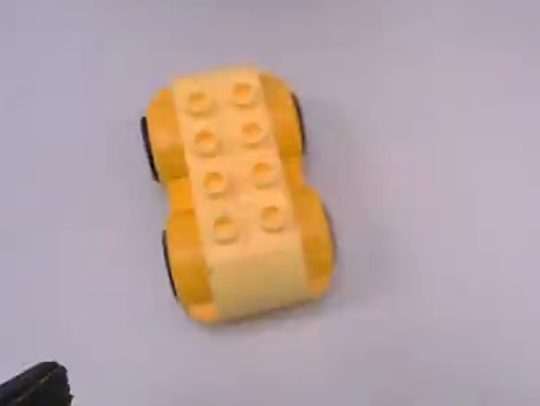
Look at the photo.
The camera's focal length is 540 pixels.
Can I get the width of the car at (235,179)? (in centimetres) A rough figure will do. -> ~5 centimetres
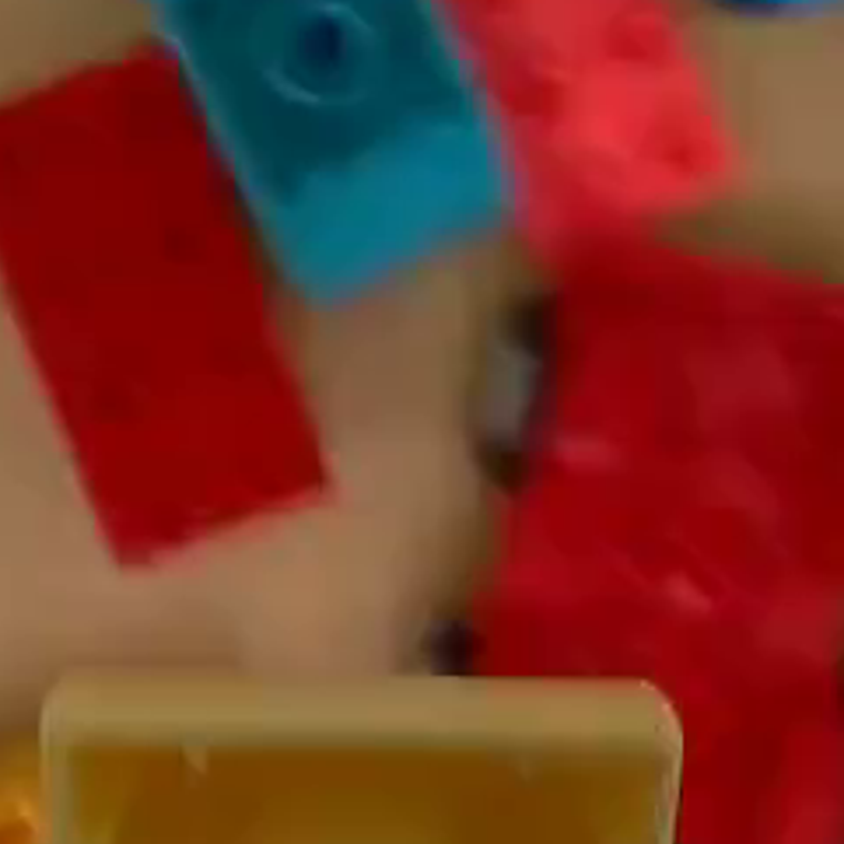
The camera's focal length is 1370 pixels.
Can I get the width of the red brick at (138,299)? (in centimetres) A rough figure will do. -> ~3 centimetres
